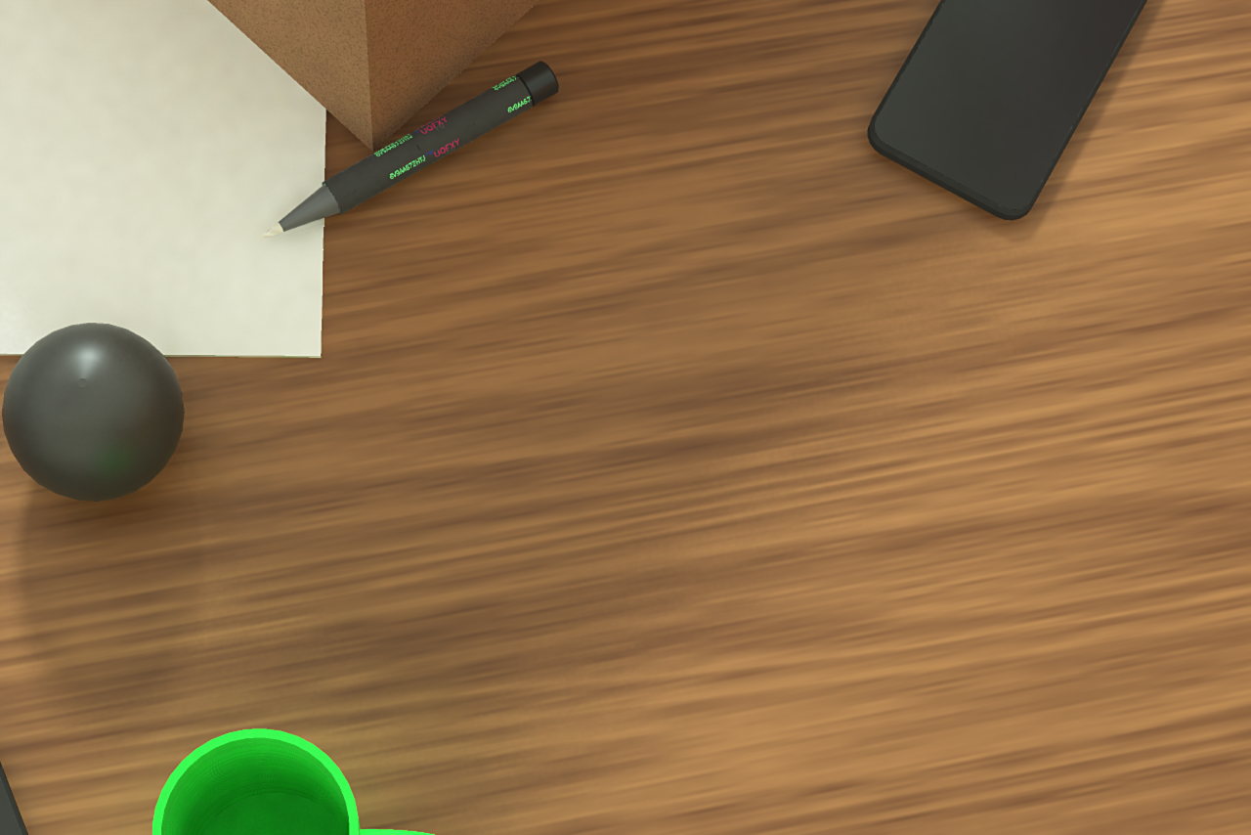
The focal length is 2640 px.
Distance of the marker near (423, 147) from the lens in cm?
104.9 cm

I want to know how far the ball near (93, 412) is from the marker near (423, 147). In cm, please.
18.0 cm

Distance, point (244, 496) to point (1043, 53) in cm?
37.3 cm

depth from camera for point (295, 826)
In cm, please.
97.4 cm

